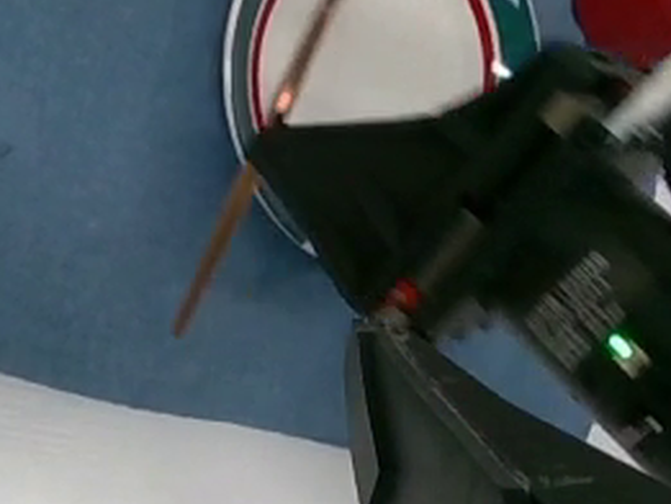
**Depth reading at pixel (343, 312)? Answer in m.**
Approximately 0.524 meters

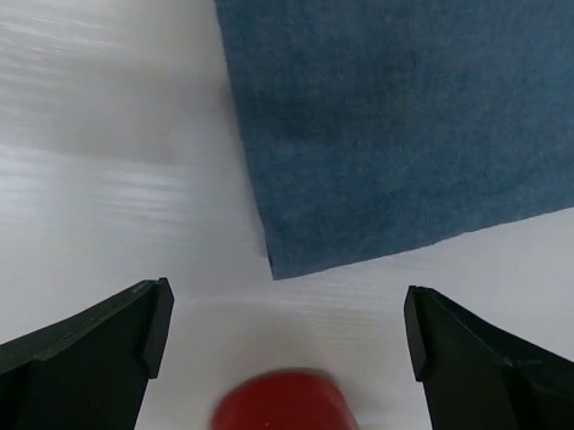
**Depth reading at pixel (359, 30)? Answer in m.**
Approximately 0.168 meters

